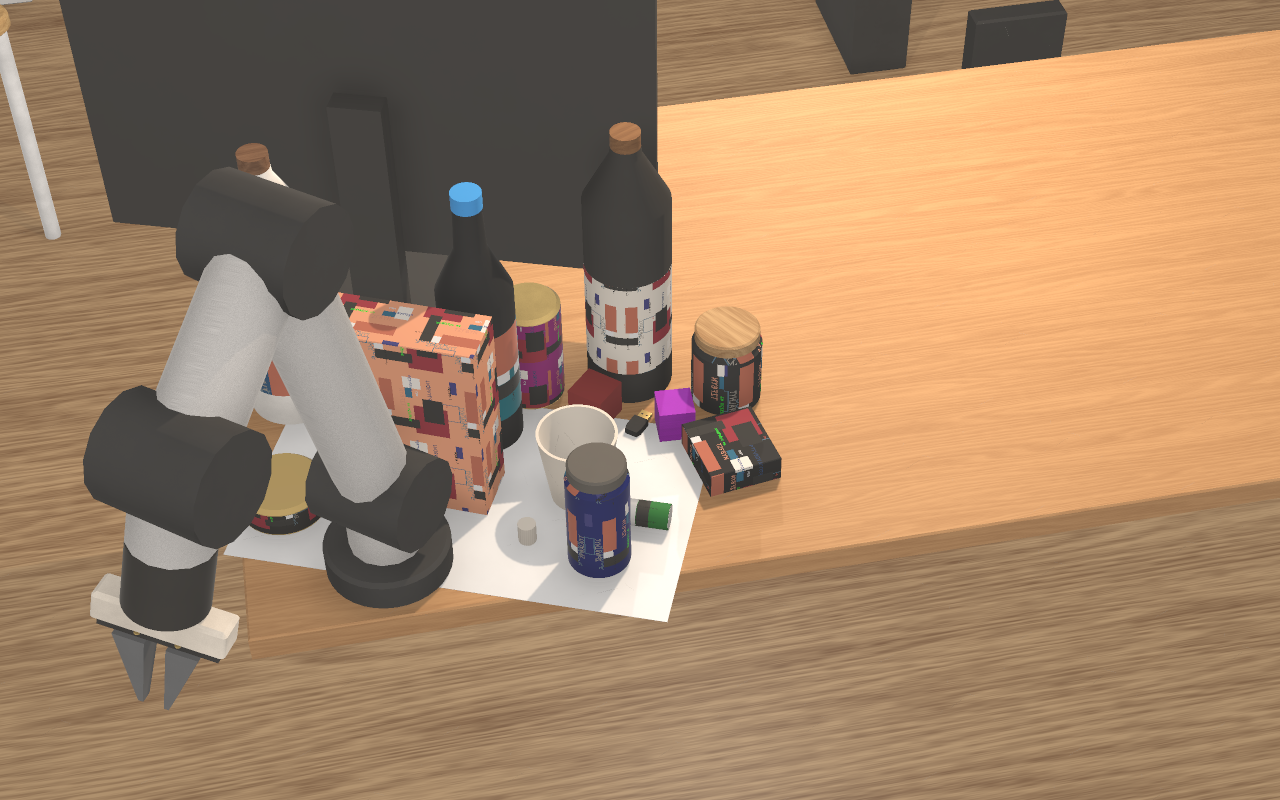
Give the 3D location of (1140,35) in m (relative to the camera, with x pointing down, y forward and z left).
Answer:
(-0.739, 4.048, -1.015)

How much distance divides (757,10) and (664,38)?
0.715 ft

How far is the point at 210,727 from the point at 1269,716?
1490 millimetres

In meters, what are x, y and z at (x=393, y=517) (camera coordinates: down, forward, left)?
(0.105, 1.775, 0.219)

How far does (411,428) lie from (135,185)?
0.465m

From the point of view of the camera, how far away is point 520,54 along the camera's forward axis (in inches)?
75.42

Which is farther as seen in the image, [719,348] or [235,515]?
[719,348]

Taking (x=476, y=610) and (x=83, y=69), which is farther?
(x=83, y=69)

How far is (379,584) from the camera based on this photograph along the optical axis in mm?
1838

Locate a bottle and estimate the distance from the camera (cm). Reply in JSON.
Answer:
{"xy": [628, 268], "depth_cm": 193.6}

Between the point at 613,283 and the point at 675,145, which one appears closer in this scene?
the point at 613,283

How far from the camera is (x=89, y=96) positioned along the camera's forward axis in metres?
2.040

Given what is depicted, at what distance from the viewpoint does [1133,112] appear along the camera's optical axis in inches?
95.29

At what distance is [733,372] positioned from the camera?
6.546 feet

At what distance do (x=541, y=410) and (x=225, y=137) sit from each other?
1.405ft

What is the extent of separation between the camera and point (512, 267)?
2.220 meters

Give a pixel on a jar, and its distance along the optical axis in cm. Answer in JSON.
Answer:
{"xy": [597, 510], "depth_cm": 181.4}

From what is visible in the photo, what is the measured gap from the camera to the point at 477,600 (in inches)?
73.54

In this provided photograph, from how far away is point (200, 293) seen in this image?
4.876ft
